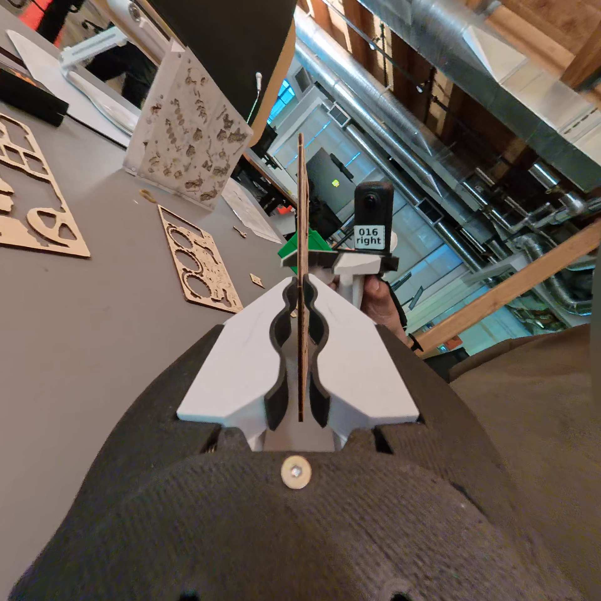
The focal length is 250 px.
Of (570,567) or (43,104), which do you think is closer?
(570,567)

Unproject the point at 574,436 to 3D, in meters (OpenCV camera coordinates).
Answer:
(0.216, 0.107, 0.199)

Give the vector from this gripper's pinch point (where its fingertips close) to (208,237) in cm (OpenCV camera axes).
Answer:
(-14.4, -8.4, 24.1)

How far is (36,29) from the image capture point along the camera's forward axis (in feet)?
4.207

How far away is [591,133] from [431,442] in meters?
3.100

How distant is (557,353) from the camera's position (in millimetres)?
277

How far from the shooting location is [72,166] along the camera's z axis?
255mm

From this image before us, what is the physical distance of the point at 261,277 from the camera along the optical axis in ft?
1.538

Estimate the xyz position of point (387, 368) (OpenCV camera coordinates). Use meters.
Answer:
(0.027, 0.021, 0.078)

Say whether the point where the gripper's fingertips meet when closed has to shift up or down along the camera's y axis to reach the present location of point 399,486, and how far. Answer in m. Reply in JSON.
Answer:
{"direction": "down", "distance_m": 0.050}

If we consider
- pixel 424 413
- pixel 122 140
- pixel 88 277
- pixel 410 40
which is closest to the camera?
pixel 424 413

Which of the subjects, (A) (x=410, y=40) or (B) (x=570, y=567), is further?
(A) (x=410, y=40)

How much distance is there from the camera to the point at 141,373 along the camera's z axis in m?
0.172

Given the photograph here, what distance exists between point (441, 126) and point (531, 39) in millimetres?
1735

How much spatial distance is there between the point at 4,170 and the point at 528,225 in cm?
471.5

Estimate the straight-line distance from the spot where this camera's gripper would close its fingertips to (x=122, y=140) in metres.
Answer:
0.406

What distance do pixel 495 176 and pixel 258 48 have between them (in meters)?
4.884

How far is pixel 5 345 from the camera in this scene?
0.417ft

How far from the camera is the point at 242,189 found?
878 mm

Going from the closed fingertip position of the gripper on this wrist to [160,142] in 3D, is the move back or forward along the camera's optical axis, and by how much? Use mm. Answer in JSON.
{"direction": "forward", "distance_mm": 178}

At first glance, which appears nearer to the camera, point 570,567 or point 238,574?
point 238,574

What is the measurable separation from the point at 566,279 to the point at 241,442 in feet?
15.400

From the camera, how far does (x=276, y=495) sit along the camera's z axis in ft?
0.154

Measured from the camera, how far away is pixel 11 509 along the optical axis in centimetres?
9.7

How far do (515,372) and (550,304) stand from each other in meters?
4.547

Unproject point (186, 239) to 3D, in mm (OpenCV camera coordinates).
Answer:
(-154, -82, 340)

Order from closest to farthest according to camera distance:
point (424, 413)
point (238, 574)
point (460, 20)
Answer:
point (238, 574) → point (424, 413) → point (460, 20)
